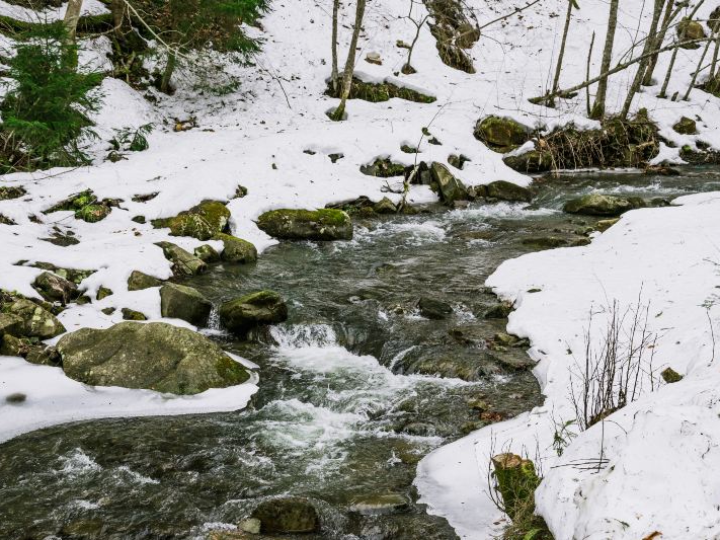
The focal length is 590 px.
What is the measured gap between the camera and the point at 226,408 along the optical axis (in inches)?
240

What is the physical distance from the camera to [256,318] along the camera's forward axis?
7.74m

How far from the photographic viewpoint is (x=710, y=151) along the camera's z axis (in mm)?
18382

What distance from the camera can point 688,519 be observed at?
240cm

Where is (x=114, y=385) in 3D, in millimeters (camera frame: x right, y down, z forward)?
(-2592, 1221, 6199)

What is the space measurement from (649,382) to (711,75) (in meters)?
21.7

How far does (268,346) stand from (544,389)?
11.2ft

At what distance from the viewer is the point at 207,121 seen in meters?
17.2

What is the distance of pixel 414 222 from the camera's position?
42.2 feet

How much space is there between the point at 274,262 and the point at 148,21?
10355 millimetres

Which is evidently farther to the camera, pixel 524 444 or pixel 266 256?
pixel 266 256

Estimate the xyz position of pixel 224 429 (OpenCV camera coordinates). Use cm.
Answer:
(-132, 155, 570)

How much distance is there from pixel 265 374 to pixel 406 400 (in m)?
1.71

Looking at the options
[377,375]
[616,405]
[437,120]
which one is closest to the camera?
[616,405]

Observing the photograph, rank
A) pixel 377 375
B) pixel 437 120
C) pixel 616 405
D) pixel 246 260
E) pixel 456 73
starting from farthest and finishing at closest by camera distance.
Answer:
pixel 456 73, pixel 437 120, pixel 246 260, pixel 377 375, pixel 616 405

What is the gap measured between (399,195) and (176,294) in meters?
7.60

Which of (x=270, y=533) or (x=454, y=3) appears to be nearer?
(x=270, y=533)

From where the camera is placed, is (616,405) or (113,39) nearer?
(616,405)

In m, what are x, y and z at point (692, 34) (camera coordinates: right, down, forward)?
(13.06, -9.24, 23.23)

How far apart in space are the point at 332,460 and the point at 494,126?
14192mm

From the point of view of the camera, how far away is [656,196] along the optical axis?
1388 cm

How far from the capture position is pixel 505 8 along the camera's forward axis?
26788 mm

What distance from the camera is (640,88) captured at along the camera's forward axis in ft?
72.7
